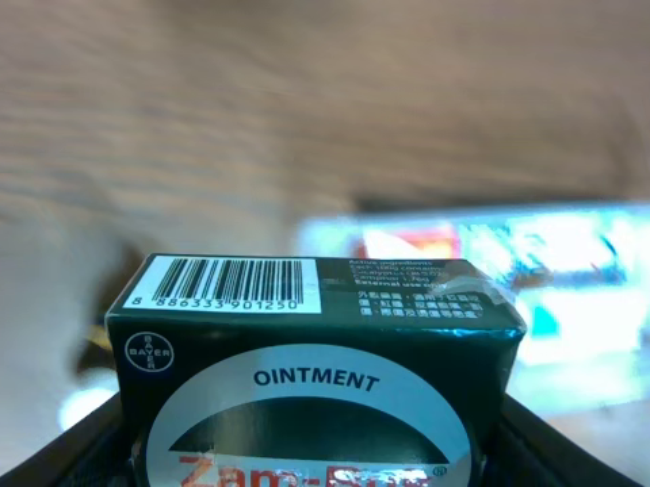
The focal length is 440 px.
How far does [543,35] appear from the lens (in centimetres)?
36.8

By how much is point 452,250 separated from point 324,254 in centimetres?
9.6

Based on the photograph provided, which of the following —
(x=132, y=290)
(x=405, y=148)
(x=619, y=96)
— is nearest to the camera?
(x=132, y=290)

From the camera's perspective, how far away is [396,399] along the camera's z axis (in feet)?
0.219

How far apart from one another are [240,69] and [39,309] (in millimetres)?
211

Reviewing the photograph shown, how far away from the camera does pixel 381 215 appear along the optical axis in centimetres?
34.9

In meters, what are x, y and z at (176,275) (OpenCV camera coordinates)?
(-0.025, 0.005, 0.072)

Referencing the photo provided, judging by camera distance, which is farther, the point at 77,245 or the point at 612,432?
the point at 612,432

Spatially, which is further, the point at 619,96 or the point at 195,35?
the point at 619,96

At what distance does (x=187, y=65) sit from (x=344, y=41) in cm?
11.3

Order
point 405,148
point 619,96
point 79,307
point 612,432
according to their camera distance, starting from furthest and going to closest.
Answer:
point 612,432 > point 619,96 > point 405,148 > point 79,307

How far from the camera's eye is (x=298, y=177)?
12.71 inches

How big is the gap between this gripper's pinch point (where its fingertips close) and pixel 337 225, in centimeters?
24.8

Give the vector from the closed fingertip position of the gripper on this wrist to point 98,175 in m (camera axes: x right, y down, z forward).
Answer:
(-0.142, -0.079, 0.184)

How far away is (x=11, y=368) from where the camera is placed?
0.280 meters

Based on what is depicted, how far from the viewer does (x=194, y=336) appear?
62mm

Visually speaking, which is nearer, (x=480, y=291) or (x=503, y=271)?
(x=480, y=291)

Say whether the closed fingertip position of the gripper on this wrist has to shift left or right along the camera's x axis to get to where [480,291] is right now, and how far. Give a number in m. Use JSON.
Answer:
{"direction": "right", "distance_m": 0.032}

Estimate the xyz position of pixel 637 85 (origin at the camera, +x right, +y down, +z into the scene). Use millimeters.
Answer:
(278, -141, 408)

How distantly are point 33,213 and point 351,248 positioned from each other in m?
0.222

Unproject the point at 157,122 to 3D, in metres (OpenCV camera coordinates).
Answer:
(-0.111, -0.081, 0.285)

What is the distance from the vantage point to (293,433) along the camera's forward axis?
0.068m

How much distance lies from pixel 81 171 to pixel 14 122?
0.048 metres

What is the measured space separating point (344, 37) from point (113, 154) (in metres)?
0.181

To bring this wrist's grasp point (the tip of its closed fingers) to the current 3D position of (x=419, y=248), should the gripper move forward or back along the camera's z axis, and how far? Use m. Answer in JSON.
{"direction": "forward", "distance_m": 0.225}

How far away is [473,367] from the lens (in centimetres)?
6.6

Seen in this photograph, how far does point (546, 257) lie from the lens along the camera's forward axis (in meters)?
0.367
